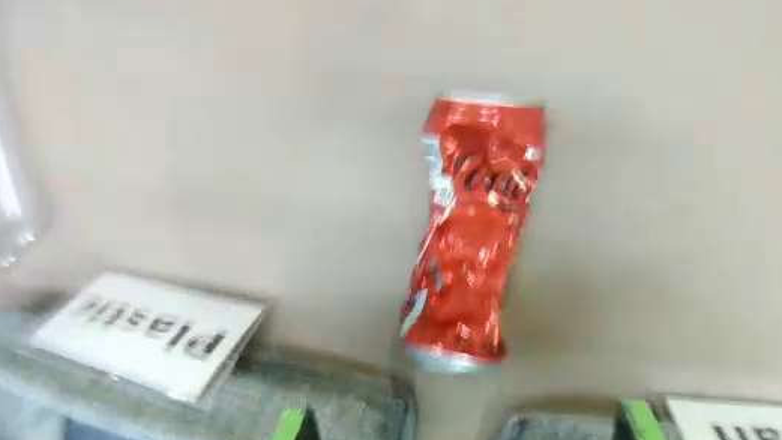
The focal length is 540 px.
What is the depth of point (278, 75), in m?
0.27
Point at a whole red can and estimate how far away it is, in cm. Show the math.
Position in the image: (481, 137)
Edge pixels: (457, 370), (488, 95)
Apparent span = √((488 − 457)² + (370 − 95)²) = 277 px
Physical span ≈ 12.1 cm
Distance = focal length × physical span / apparent span = 540 × 12.1 / 277 = 23.6 cm
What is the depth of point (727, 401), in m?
0.28
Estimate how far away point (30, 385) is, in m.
0.19
